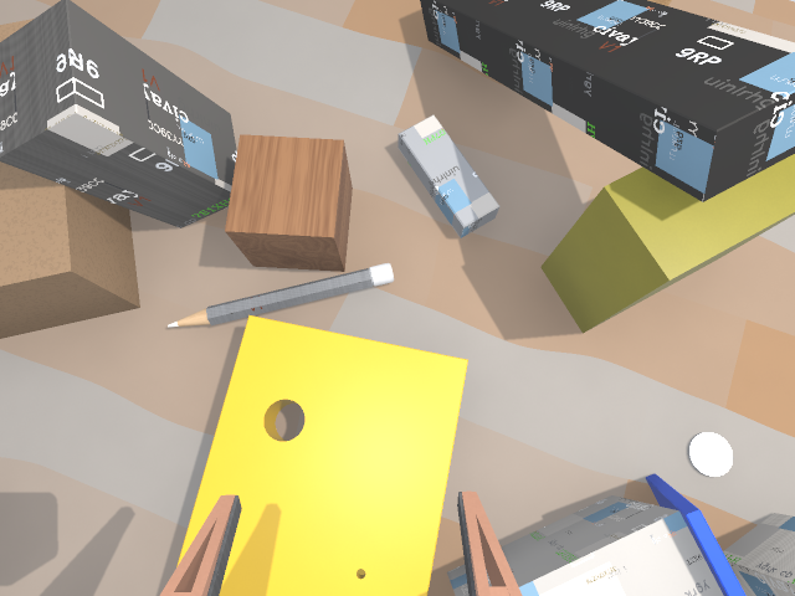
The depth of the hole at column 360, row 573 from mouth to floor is 0.8 centimetres.
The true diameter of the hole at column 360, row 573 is 0.4 centimetres.
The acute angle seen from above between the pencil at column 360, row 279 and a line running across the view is 14°.
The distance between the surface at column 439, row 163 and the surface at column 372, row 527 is 19.0 centimetres.
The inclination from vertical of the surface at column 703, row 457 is 90°.
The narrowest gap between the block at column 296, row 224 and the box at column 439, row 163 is 3.6 centimetres.
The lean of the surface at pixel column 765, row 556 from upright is 0°.
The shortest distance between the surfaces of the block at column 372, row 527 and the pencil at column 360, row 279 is 0.5 centimetres.
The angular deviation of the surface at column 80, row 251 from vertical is 0°.
